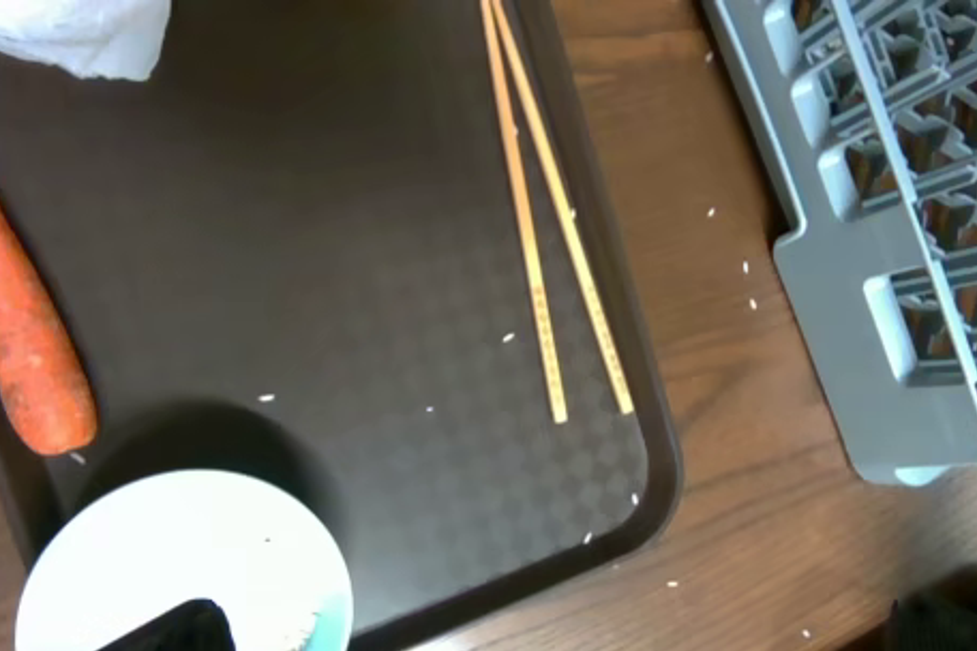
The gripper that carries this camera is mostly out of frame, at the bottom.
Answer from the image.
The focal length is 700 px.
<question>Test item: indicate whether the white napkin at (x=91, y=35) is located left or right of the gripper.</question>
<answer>Pretty sure it's left.</answer>
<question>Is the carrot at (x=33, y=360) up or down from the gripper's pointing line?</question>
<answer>Shift down.</answer>
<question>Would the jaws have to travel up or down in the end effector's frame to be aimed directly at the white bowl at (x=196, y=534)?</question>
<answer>You'd move down.</answer>
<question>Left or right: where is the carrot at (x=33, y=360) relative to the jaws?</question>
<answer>Looks like left.</answer>
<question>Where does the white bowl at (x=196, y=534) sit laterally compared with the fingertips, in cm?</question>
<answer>16.0 centimetres left, approximately.</answer>
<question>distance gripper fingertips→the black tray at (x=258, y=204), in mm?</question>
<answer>296 millimetres away.</answer>
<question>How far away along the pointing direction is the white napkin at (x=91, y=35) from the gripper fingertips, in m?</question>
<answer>About 0.261 metres.</answer>
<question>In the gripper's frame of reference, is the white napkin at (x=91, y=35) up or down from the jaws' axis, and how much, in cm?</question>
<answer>The gripper should go 7.8 centimetres up.</answer>
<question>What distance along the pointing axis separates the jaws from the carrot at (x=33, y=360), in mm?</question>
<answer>180 millimetres along the approach axis.</answer>
